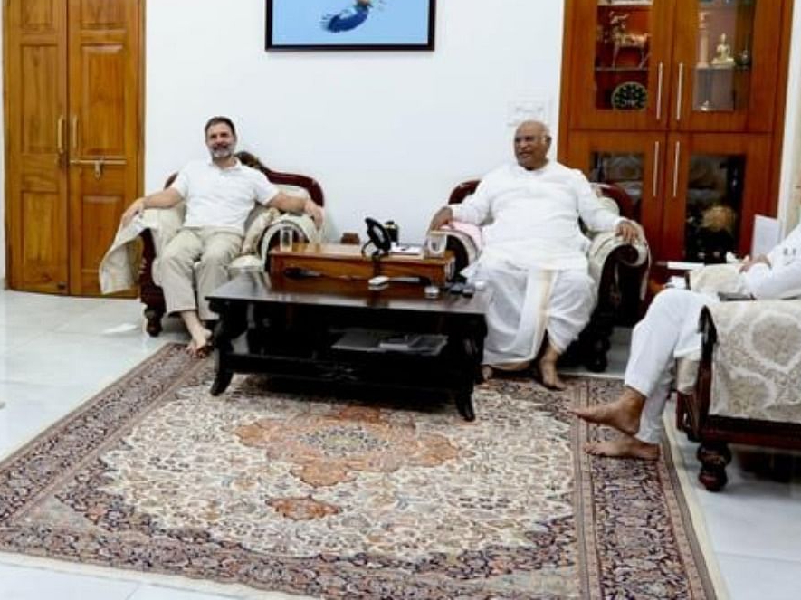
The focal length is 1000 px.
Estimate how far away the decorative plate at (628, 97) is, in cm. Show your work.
Opposite edges: (610, 95), (647, 95)
Real size: about 19.7 cm
Size in pixels = 647 - 610 = 37 px
Depth = focal length * real size / size in pixels = 1000 * 19.7 / 37 = 532.4 cm
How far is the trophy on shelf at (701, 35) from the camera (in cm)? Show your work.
Opposite edges: (704, 10), (701, 67)
Real size: about 29.6 cm
Size in pixels = sqrt((704 - 701)^2 + (67 - 10)^2) = 57 px
Depth = focal length * real size / size in pixels = 1000 * 29.6 / 57 = 519.3 cm
